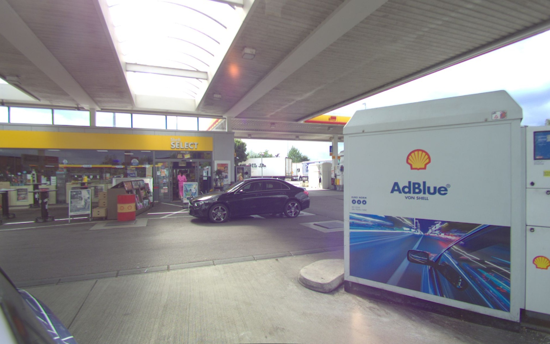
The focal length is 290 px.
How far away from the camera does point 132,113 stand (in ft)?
51.8

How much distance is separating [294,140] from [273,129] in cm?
794

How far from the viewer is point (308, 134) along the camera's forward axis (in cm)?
2495

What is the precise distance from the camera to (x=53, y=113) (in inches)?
571

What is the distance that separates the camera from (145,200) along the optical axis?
13.1 meters

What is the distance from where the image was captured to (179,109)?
51.5 ft

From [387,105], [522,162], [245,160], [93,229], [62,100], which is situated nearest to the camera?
[522,162]

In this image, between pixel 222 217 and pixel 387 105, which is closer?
pixel 387 105

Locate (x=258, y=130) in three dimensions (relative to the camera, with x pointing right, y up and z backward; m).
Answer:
(-0.95, 3.18, -22.91)

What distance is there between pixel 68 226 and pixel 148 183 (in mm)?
5712

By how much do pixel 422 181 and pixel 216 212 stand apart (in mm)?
7274

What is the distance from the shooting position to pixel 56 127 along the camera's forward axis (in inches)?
557

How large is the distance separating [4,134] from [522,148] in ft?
60.3

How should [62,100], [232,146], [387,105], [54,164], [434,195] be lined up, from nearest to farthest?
[434,195]
[387,105]
[62,100]
[232,146]
[54,164]

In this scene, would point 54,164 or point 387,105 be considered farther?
point 54,164

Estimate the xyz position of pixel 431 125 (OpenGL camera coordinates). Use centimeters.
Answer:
(173, 47, -309)

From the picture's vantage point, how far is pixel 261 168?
144 ft

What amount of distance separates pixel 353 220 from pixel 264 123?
12.3 m

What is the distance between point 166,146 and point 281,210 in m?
8.84

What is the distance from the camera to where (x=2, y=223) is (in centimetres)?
1012

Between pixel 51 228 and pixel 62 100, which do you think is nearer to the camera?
pixel 51 228

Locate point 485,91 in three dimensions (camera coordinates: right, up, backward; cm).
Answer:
(214, 77, -285)

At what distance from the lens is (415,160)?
125 inches
